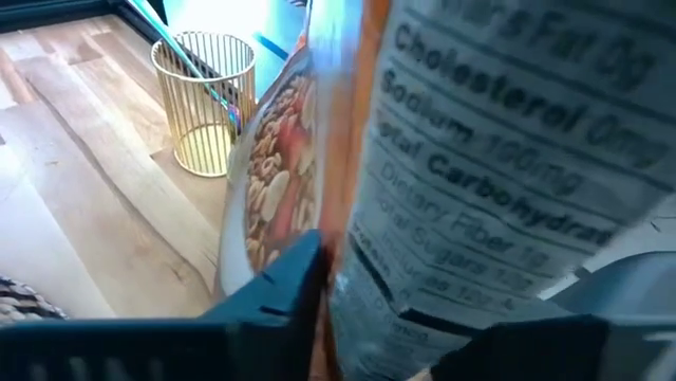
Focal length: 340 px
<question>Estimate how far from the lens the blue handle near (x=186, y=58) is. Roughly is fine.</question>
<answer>0.28 metres</answer>
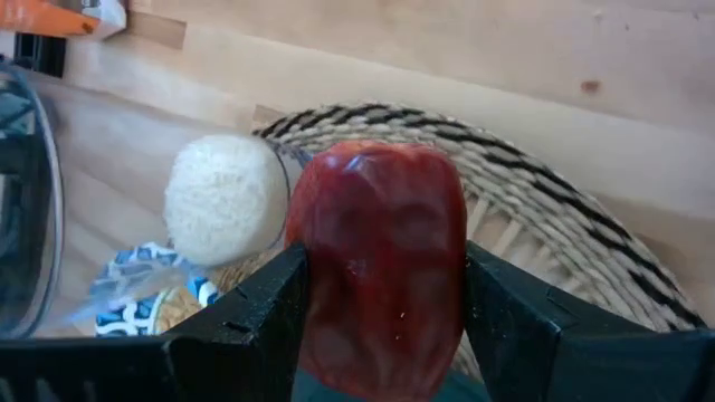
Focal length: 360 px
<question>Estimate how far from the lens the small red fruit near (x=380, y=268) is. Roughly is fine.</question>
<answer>0.09 metres</answer>
